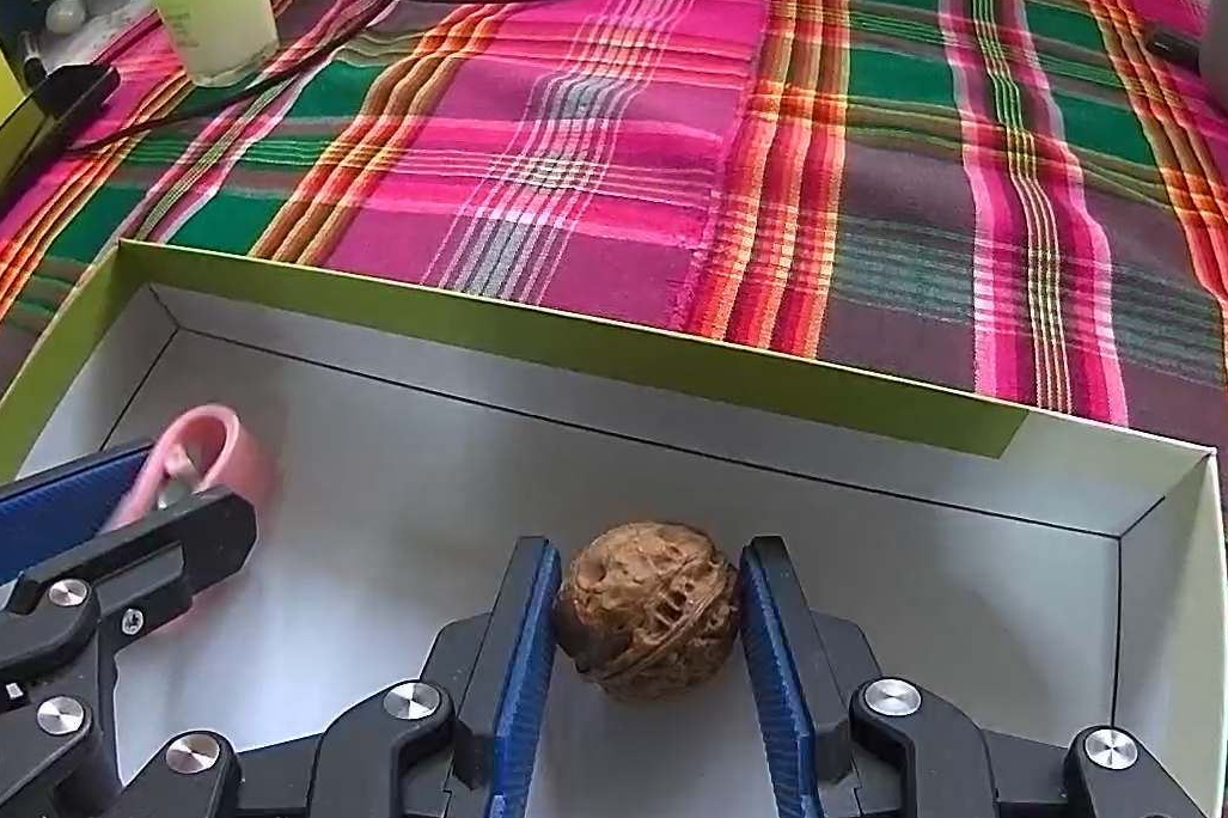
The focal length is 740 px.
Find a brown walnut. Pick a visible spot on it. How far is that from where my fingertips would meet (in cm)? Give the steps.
Where the fingertips would meet: at (647, 578), depth ≈ 12.9 cm
Brown walnut: at (648, 609), depth ≈ 10.3 cm
Ahead = object depth − fingertip depth = 10.3 − 12.9 = -2.6 cm
Right of the fingertips ≈ 0.0 cm
Down from the fingertips ≈ -0.3 cm
Straight-line distance = √(ahead² + right² + down²) = √((-2.6)² + 0.0² + (-0.3)²) = 2.6 cm
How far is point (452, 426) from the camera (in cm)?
15.2
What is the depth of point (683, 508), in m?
0.14
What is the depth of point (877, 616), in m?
0.12
